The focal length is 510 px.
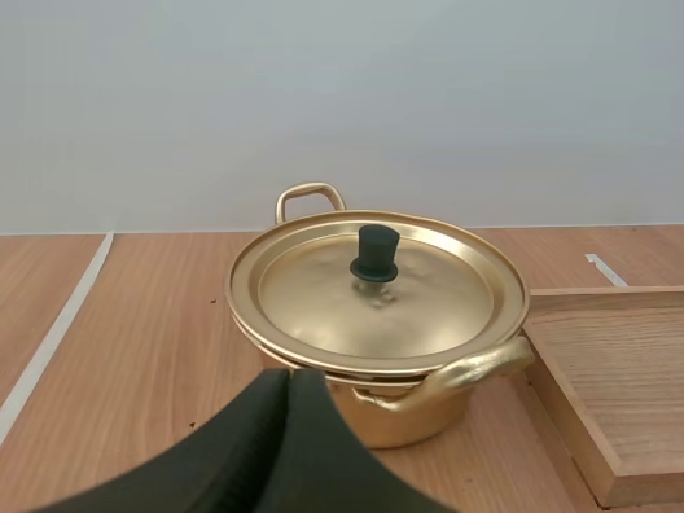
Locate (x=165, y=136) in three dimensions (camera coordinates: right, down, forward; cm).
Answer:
(-15.3, -10.4, 43.9)

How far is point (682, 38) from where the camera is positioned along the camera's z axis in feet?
1.430

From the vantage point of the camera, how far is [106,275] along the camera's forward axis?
41.9 centimetres

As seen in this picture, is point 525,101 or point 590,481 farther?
point 525,101

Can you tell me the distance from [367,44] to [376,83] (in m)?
0.032

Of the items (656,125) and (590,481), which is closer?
(590,481)

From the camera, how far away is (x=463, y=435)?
28.5cm

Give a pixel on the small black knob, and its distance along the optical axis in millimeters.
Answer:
(375, 254), 275 millimeters

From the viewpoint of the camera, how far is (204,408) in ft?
0.975

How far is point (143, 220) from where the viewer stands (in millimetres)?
478

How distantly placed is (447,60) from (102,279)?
34.1cm

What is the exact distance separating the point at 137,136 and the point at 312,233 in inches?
8.00

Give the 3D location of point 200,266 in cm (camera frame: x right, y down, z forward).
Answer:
(-12.2, 0.8, 43.6)

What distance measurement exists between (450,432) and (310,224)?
0.525 ft

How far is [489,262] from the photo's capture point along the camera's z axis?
12.23 inches

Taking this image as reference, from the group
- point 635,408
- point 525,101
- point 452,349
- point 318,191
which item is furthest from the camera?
point 525,101

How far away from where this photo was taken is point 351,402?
0.238 m

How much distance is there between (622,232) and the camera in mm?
518
